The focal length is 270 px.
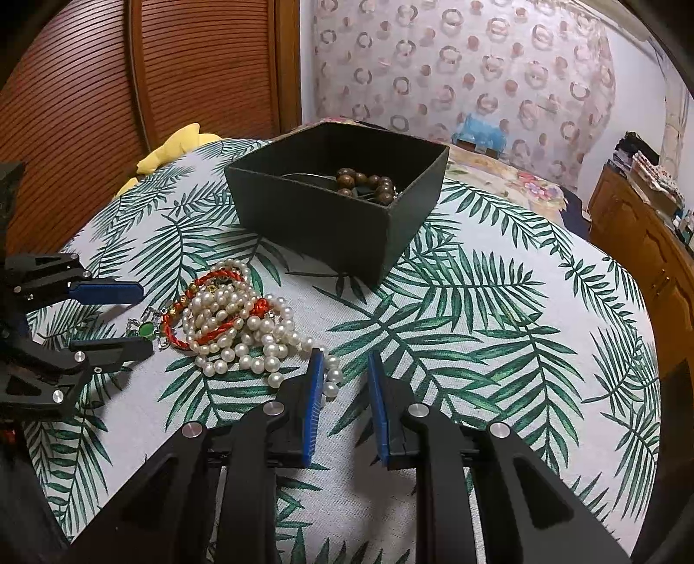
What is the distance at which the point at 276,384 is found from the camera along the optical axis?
0.12 meters

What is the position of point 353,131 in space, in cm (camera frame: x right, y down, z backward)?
(0.8, -15.2, -21.9)

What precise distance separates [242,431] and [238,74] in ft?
4.30

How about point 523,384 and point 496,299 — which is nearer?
point 523,384

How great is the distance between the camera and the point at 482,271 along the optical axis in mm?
173

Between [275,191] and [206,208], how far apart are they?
0.413 feet

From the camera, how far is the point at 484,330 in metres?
0.14

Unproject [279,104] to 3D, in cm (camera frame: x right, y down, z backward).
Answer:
(-34.7, -98.3, -111.0)

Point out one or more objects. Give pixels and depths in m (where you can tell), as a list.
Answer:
- leaf-print tabletop [498, 347]: 0.135 m
- black box [333, 208]: 0.137 m
- brown bead bracelet [370, 181]

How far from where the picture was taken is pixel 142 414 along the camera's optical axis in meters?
0.11

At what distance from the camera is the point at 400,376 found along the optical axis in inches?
5.00

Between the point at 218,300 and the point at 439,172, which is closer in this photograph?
the point at 218,300

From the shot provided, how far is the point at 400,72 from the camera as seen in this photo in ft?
4.67

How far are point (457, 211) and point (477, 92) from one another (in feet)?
6.17

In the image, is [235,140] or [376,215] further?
[235,140]

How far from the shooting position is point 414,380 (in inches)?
4.93

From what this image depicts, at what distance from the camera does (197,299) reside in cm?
13.6

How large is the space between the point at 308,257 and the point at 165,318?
0.11 m
